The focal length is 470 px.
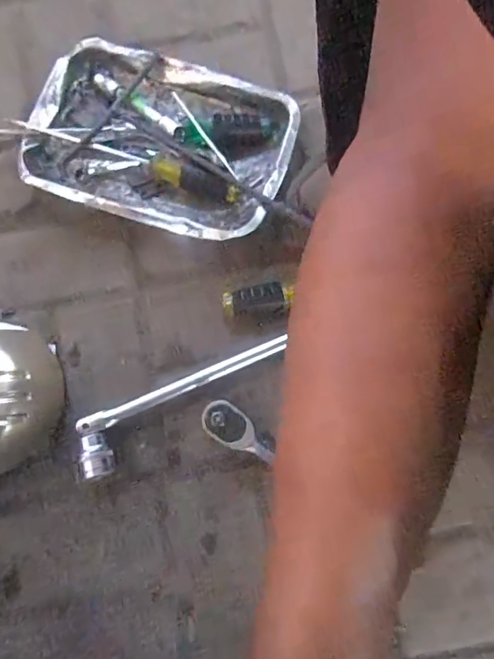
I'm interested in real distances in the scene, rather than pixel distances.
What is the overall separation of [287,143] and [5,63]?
1.238 ft

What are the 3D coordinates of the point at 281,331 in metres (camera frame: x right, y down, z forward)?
(0.037, 0.003, 0.515)

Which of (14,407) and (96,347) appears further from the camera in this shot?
(96,347)

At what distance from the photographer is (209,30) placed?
2.032 ft

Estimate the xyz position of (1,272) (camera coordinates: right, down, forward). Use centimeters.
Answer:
(-29.0, -6.7, 55.7)

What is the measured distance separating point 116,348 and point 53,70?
34.4 centimetres

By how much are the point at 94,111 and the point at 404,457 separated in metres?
0.581

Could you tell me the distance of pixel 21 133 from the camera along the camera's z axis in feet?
1.832

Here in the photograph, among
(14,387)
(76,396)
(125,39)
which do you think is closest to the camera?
(14,387)

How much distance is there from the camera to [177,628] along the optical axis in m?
0.470

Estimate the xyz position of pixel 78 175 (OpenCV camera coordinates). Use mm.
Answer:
(-204, -187, 570)

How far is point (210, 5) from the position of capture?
0.619m

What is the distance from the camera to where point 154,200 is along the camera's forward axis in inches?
22.25

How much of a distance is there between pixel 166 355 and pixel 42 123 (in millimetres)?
318

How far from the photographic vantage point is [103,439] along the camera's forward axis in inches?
19.18

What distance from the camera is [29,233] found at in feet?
1.857

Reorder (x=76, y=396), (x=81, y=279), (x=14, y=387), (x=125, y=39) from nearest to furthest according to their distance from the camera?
(x=14, y=387)
(x=76, y=396)
(x=81, y=279)
(x=125, y=39)

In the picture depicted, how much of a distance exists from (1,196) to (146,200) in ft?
0.610

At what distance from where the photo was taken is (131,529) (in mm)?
499

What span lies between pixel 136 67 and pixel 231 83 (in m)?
0.121

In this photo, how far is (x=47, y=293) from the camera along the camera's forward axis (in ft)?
1.810

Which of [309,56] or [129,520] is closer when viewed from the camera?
[129,520]

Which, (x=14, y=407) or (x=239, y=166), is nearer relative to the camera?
(x=14, y=407)
